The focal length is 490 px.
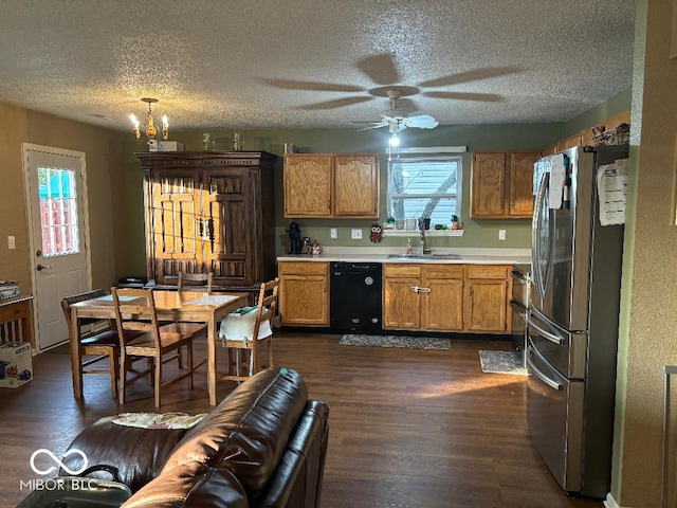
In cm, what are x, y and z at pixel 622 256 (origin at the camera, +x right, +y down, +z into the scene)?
(138, 1, 236)

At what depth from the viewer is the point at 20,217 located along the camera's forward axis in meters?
4.77

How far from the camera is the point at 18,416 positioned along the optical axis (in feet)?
11.4

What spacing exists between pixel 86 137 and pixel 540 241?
5.19 m

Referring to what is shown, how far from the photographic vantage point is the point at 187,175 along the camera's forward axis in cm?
573

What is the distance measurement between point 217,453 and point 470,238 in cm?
514

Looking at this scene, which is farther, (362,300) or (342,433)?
(362,300)

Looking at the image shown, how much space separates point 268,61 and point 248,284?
2985mm

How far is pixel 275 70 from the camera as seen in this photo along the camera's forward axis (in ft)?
11.3

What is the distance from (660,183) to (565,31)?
1.10 metres

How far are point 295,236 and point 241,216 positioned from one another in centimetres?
78

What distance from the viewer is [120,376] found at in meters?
3.79

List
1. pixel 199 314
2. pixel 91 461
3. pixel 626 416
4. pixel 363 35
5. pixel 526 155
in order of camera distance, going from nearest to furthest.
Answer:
pixel 91 461 < pixel 626 416 < pixel 363 35 < pixel 199 314 < pixel 526 155

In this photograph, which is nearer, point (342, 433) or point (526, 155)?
point (342, 433)

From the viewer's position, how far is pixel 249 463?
120 centimetres

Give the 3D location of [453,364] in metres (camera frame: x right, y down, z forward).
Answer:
(1.08, 1.04, 4.61)

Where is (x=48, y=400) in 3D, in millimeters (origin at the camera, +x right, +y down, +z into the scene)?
(-2240, 1130, 3762)

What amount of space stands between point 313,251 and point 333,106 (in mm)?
1991

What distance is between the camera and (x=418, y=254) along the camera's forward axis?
594 cm

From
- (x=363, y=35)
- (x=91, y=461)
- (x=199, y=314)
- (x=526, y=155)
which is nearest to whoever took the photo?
(x=91, y=461)

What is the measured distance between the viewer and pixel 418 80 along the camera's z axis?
3.76 metres

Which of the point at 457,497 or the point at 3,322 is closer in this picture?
the point at 457,497

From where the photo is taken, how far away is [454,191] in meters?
6.00
